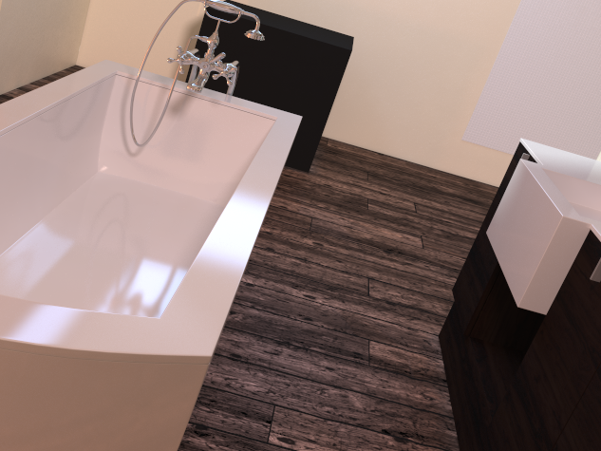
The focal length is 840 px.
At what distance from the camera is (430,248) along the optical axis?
14.4 ft

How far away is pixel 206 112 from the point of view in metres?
3.19

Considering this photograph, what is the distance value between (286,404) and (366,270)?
1.35m

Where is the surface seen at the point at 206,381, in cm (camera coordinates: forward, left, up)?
(258, 29, -48)

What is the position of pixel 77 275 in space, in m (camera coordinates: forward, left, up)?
(2.33, 0.61, -0.14)

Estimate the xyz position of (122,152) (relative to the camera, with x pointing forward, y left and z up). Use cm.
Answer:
(321, 67, 28)

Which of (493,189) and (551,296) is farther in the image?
(493,189)

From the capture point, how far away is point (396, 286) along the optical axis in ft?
12.3

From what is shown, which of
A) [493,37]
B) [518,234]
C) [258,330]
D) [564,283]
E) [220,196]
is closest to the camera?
[564,283]

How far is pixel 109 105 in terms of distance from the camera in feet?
10.5

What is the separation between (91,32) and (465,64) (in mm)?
2659

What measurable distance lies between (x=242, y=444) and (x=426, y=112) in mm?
4142

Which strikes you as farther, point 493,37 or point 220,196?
point 493,37

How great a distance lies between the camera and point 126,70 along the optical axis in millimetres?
3214

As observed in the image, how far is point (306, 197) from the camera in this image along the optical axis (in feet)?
15.2

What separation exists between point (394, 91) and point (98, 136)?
129 inches

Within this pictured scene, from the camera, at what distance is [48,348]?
49.7 inches

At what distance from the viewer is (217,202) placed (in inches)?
126

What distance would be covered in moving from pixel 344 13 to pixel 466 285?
3.27 metres

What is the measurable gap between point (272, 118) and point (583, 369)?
169 centimetres

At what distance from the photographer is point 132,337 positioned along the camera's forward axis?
135 centimetres

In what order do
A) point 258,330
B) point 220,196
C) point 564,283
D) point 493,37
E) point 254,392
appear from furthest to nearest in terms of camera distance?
point 493,37, point 220,196, point 258,330, point 254,392, point 564,283

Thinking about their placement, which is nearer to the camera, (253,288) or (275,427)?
(275,427)
